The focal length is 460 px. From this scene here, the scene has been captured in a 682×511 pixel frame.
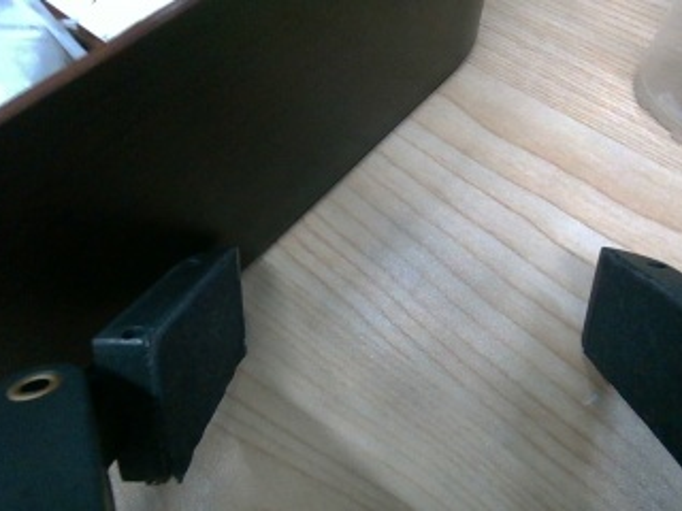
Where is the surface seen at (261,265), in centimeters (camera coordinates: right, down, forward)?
(-1.9, 0.2, 11.3)

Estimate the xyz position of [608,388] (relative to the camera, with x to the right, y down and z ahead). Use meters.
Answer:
(0.056, 0.028, 0.094)

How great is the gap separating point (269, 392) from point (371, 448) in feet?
0.079

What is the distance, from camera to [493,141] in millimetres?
127

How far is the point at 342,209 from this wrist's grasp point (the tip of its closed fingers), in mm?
25

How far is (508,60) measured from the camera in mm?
142

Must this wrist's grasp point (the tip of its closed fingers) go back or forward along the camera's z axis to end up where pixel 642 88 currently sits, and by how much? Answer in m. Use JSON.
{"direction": "forward", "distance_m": 0.019}

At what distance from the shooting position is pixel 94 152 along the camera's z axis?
0.063 meters

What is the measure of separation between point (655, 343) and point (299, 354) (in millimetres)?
67

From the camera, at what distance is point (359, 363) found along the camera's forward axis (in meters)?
0.100

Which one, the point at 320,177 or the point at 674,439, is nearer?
the point at 674,439

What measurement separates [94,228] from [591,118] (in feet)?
0.422

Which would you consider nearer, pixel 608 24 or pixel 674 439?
pixel 674 439

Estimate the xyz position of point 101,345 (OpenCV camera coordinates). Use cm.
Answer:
(-2.9, 1.1, 5.8)

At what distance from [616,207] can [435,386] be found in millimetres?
67

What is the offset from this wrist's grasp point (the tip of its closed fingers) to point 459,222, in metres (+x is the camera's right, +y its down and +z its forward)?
(0.014, -0.015, 0.004)

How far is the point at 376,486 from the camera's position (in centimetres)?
8.8

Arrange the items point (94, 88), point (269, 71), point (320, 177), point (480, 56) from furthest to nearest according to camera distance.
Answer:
point (480, 56) > point (320, 177) > point (269, 71) > point (94, 88)

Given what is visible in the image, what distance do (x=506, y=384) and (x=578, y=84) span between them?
0.097 metres

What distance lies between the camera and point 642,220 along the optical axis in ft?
0.369

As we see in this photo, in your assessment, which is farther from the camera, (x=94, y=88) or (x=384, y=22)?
(x=384, y=22)

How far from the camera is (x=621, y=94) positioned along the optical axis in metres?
0.133

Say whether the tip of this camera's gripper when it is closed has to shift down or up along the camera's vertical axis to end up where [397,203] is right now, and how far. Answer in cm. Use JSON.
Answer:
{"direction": "up", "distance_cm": 2.0}

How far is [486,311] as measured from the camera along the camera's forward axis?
10.3 cm

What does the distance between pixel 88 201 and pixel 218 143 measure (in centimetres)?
2.3

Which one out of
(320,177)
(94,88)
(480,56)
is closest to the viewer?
(94,88)

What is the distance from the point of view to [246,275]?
0.112 meters
